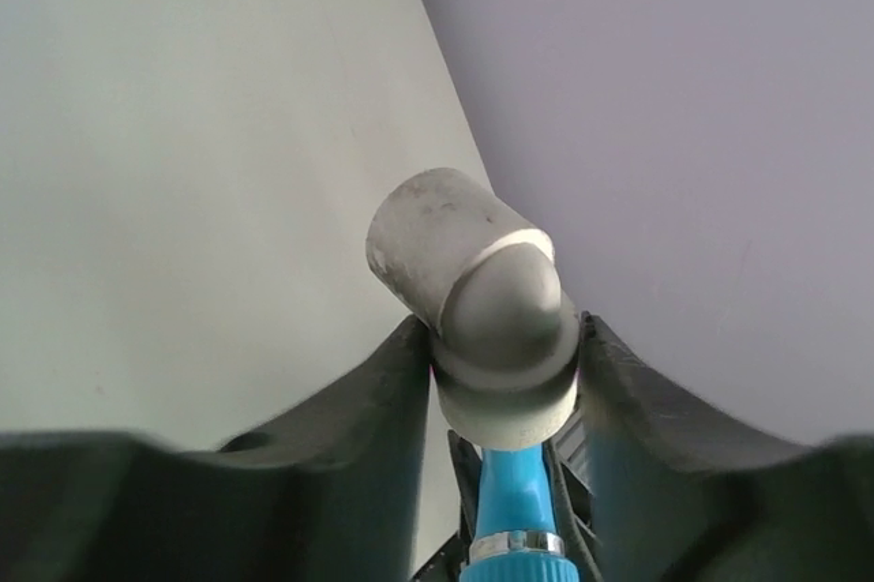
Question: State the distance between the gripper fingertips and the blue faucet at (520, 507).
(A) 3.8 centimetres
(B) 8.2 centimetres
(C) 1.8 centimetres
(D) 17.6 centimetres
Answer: B

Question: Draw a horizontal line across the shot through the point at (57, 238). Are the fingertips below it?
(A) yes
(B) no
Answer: A

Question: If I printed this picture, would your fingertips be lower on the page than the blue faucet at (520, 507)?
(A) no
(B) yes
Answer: A

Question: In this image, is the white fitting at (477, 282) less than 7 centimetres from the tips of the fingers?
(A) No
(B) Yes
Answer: B

